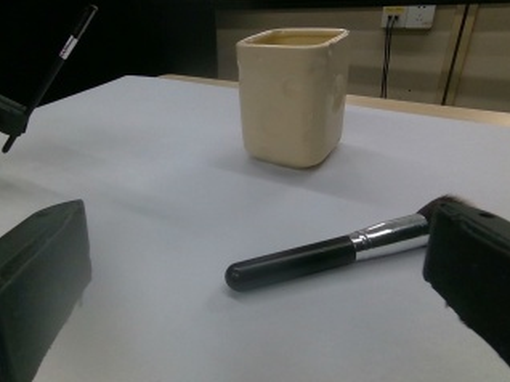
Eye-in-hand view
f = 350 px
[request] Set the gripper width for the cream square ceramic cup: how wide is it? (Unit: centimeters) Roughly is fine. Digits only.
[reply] 9
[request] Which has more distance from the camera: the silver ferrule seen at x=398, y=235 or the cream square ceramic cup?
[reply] cream square ceramic cup
